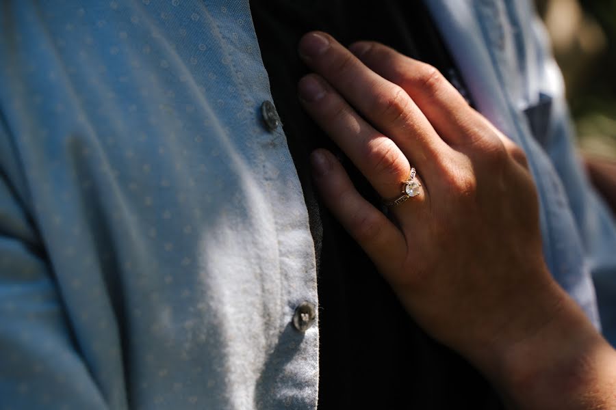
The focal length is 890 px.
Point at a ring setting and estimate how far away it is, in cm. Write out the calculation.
Position in the image: (407, 190)
Endpoints: (393, 206), (416, 171)
Span in pixels = √((416 - 393)² + (206 - 171)²) = 42 px
True span ≈ 1.8 cm
Depth = focal length · true span / span in pixels = 890 · 1.8 / 42 = 38.1 cm
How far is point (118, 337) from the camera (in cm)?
31.2
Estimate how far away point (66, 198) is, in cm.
30.6
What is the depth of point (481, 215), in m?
0.410
